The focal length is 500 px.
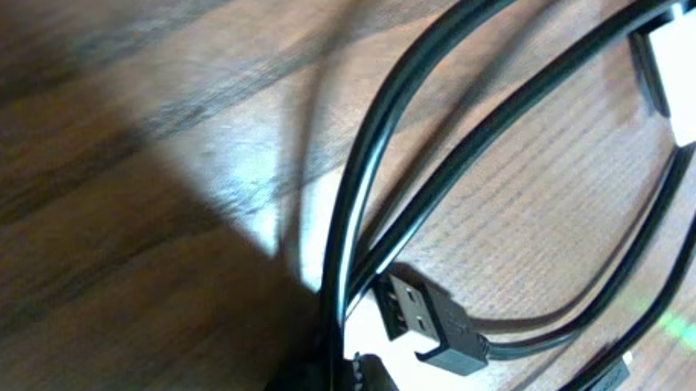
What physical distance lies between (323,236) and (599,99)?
0.076 m

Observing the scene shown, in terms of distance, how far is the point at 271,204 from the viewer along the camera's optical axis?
0.077m

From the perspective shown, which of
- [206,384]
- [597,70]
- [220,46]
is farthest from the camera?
[597,70]

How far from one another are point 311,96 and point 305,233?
23mm

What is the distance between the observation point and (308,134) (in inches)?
2.99

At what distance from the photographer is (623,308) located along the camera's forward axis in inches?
7.06

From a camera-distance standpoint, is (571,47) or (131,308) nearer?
(131,308)

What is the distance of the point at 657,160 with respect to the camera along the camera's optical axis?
148 millimetres

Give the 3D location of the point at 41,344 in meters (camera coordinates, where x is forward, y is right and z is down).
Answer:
(0.065, -0.042, 0.020)

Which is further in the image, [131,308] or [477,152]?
[477,152]

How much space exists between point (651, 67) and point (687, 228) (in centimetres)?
10.0

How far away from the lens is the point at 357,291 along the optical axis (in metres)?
0.090

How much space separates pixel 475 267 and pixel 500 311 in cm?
2.3

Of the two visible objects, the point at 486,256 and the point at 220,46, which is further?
the point at 486,256

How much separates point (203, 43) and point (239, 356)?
53mm

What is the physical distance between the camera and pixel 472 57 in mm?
89

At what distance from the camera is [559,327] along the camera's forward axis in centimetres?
15.6

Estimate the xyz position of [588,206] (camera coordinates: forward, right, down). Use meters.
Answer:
(0.136, 0.065, 0.003)

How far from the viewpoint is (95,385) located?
7.2 centimetres

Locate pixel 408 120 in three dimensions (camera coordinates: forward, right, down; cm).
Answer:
(8.7, 1.0, -1.3)

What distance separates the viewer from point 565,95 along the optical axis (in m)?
0.110

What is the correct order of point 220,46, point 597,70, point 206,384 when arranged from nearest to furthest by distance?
point 220,46
point 206,384
point 597,70

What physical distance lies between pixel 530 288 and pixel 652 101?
0.058 m
